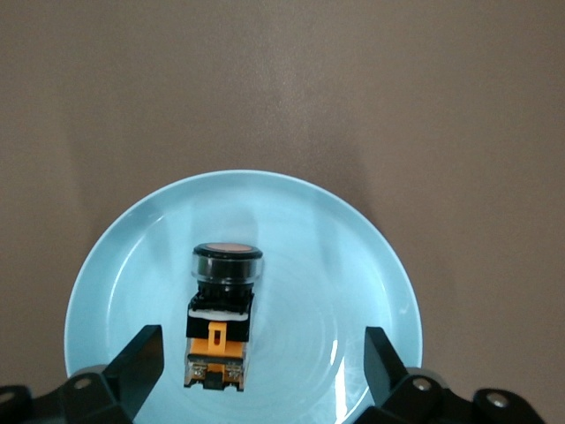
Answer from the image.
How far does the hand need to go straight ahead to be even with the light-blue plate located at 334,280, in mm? 28 mm ahead.
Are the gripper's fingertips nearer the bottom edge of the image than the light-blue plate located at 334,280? Yes.
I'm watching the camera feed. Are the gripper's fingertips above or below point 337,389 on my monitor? In the image, the gripper's fingertips are above point 337,389.
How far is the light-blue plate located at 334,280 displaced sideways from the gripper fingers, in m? About 0.037 m right.
